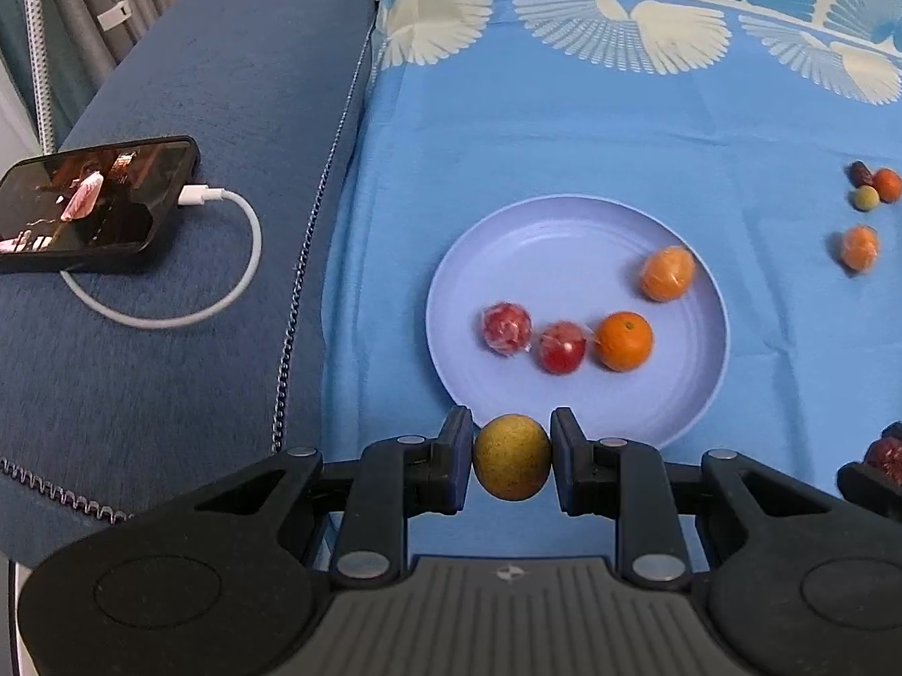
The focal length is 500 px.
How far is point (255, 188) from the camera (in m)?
0.261
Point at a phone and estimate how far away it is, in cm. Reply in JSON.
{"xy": [95, 209], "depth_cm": 17.9}
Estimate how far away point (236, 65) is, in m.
0.280
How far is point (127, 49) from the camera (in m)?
0.527
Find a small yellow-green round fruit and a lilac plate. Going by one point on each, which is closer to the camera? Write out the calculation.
Small yellow-green round fruit: pixel (512, 451), depth ~ 12.4 cm
Lilac plate: pixel (556, 255), depth ~ 36.5 cm
Depths: 12.4 < 36.5
Answer: small yellow-green round fruit
